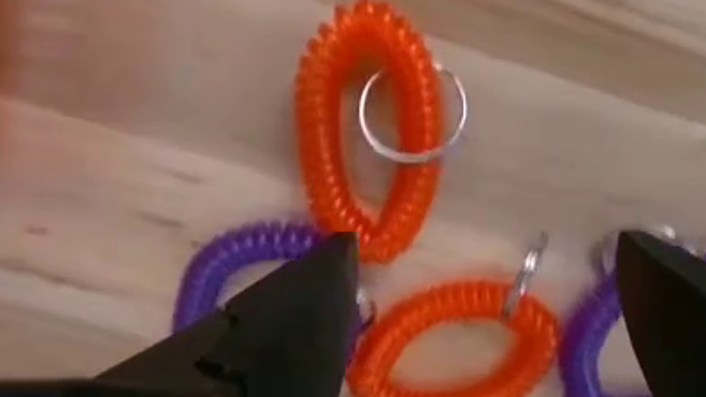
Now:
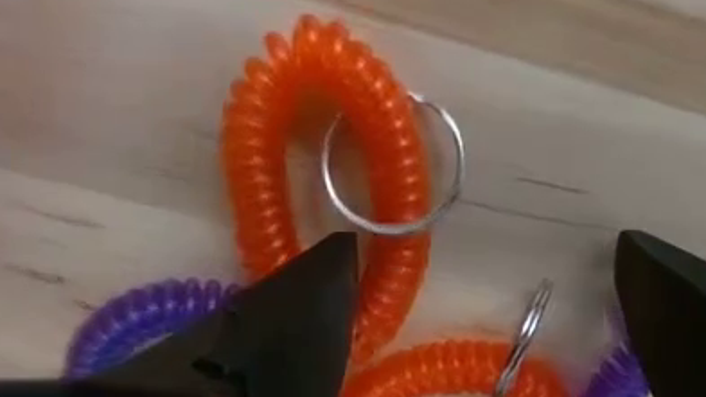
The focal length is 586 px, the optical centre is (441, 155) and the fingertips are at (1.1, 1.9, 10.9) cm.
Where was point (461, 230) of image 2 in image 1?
[475, 192]
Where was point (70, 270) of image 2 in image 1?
[186, 216]
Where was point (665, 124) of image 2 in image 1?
[637, 118]
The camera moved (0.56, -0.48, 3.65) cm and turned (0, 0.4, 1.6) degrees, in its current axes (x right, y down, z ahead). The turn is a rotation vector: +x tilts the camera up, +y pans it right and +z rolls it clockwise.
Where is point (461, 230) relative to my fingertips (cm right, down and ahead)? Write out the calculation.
Match in image 1: (475, 192)
Lens distortion: small
Corrected for the turn = (475, 192) rotated by (0, -0.4, -1.6) degrees = (472, 191)
Shift in y = 191 - 230 = -39 px
Pixels from centre = 191 - 155 = 36 px
Depth = (focal length * move down - pixels from centre * move ahead) / shift = (586 * (-0.48) - 36 * 3.65) / (-39) = (-281.28 - 131.4) / (-39) = -412.68 / (-39) = 10.6 cm
Right of the camera = (x - centre x) * depth / focal length = (461 - 441) * 10.6 / 586 = 0.4 cm
Down from the camera = (y - centre y) * depth / focal length = (230 - 155) * 10.6 / 586 = 1.4 cm
Offset = (right, down, depth) - fingertips = (0.4, 1.4, 10.6) - (1.1, 1.9, 10.9) = (-0.7, -0.5, -0.3) cm
Between the fingers? yes
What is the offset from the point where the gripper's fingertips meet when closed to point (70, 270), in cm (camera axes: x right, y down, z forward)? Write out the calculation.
Match in image 1: (186, 216)
Lens distortion: small
Corrected for the turn = (186, 216) rotated by (0, -0.4, -1.6) degrees = (183, 223)
Shift in x = 183 - 70 = 113 px
Pixels from centre = 183 - 441 = -258 px
Depth = (focal length * move right - pixels from centre * move ahead) / shift = (586 * 0.56 - (-258) * 3.65) / 113 = (328.16 - (-941.7)) / 113 = 1269.86 / 113 = 11.2 cm
Right of the camera = (x - centre x) * depth / focal length = (70 - 441) * 11.2 / 586 = -7.1 cm
Down from the camera = (y - centre y) * depth / focal length = (270 - 155) * 11.2 / 586 = 2.2 cm
Offset = (right, down, depth) - fingertips = (-7.1, 2.2, 11.2) - (1.1, 1.9, 10.9) = (-8.2, 0.3, 0.3) cm
Between the fingers? no
